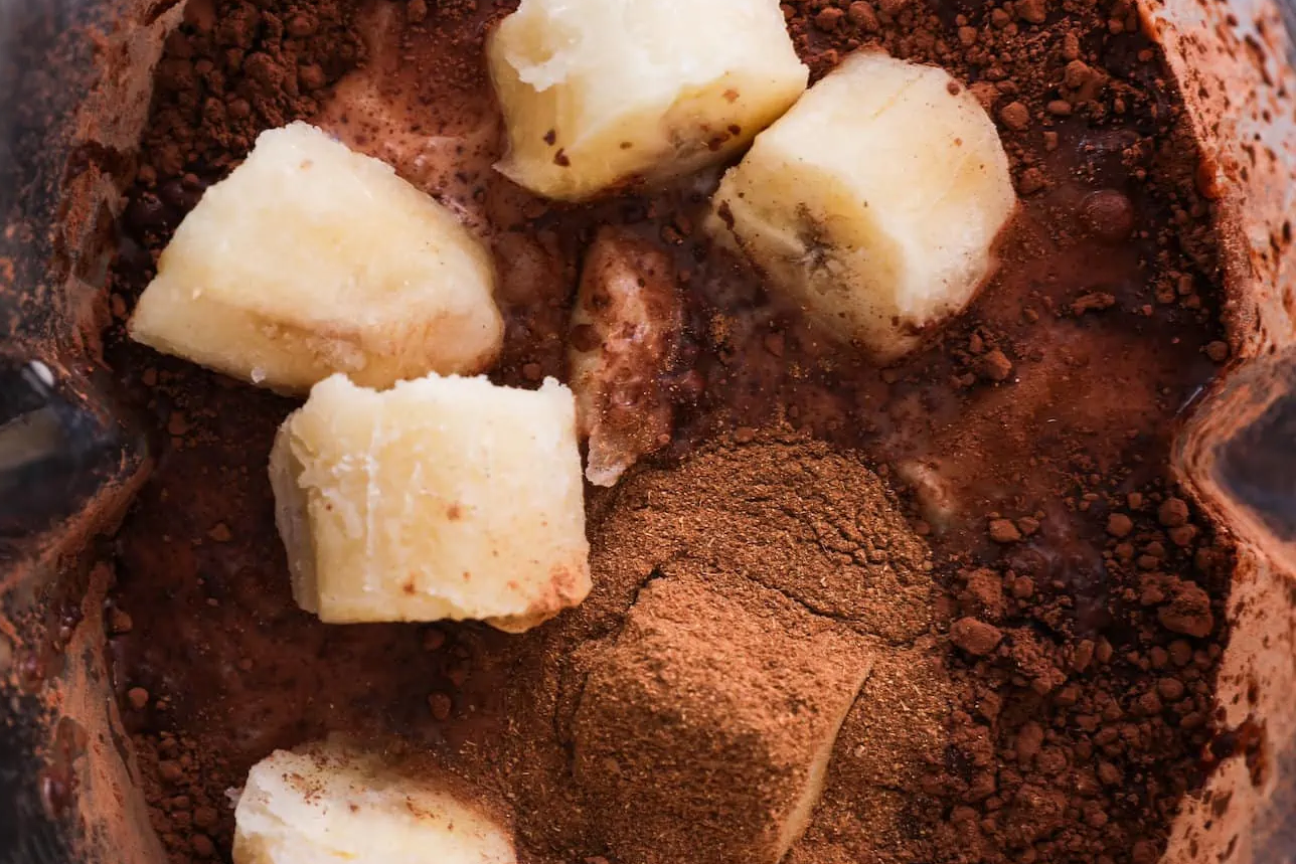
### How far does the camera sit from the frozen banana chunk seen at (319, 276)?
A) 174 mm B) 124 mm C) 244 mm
C

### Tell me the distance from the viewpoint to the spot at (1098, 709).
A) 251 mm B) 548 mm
A

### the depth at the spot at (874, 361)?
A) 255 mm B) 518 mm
A

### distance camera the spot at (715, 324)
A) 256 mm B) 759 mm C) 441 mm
A

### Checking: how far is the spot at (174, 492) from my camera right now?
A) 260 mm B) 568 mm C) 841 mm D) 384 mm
A

